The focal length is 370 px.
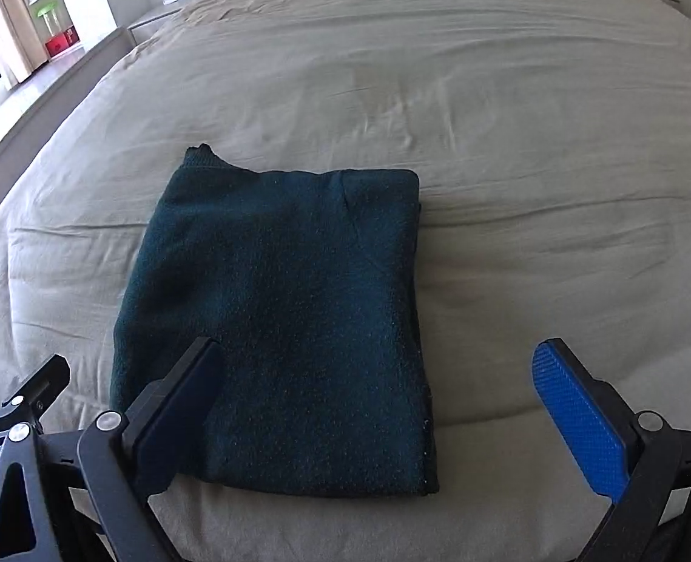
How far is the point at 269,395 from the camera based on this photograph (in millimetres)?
223

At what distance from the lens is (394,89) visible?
17.52 inches

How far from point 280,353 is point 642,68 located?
0.701 m

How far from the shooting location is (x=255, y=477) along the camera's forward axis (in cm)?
20.1

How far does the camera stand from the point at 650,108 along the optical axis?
1.166 ft

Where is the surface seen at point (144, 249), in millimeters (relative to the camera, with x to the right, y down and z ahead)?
(-176, -22, 291)

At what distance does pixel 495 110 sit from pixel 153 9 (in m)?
2.218

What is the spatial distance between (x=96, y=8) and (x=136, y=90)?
1.584 meters

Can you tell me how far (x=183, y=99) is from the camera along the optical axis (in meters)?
0.531

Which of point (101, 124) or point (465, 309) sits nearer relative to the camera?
point (465, 309)

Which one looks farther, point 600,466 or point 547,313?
point 547,313

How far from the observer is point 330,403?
0.212m

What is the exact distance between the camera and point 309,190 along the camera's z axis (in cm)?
31.0

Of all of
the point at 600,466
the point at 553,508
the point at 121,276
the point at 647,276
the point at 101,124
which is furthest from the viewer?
the point at 101,124

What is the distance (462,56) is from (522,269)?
1.300 ft

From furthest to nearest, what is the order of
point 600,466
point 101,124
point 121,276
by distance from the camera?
point 101,124, point 121,276, point 600,466

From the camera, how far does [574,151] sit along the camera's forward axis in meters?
0.336

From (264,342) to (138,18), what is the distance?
2.332 m

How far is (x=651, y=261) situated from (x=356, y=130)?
13.62 inches

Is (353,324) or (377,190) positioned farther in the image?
(377,190)

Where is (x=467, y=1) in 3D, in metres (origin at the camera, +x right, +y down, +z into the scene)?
(0.269, -0.628, 0.636)

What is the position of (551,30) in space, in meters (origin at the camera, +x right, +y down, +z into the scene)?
(0.388, -0.467, 0.508)

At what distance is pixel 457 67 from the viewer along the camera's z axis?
0.461m
